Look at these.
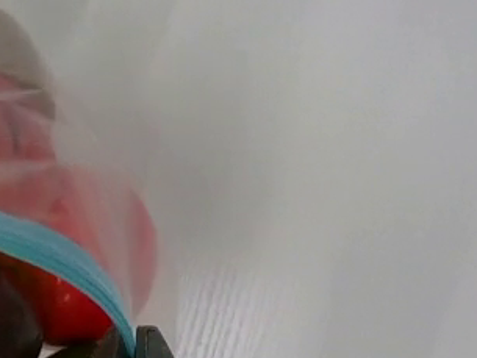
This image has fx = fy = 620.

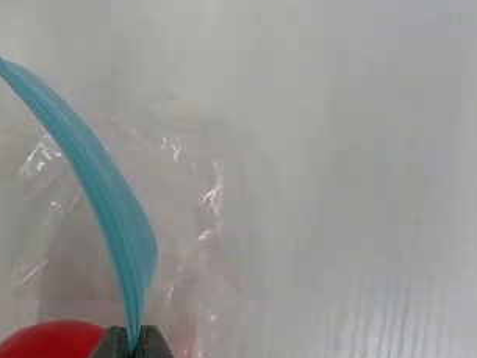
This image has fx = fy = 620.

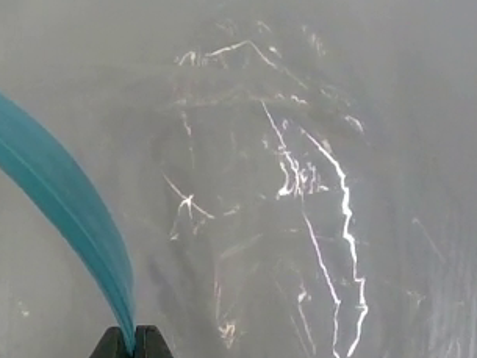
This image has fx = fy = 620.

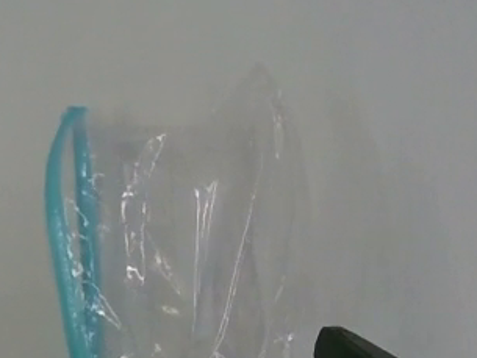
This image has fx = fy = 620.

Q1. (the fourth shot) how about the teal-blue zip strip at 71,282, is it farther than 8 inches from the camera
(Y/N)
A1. Y

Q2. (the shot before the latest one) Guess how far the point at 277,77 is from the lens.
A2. Its depth is about 10.4 inches.

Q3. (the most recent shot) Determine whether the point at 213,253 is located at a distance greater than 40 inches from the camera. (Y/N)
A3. N

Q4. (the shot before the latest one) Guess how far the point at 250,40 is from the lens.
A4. I'd say 10.6 inches.

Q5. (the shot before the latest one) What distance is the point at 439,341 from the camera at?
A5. It's about 9.5 inches away.

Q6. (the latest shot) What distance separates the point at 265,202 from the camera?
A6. Its depth is about 16.7 inches.

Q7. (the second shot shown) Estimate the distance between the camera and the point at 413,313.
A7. Depth: 10.8 inches.

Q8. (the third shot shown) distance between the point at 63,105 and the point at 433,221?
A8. ~6.4 inches

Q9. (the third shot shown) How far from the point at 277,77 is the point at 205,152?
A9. I'd say 1.7 inches.

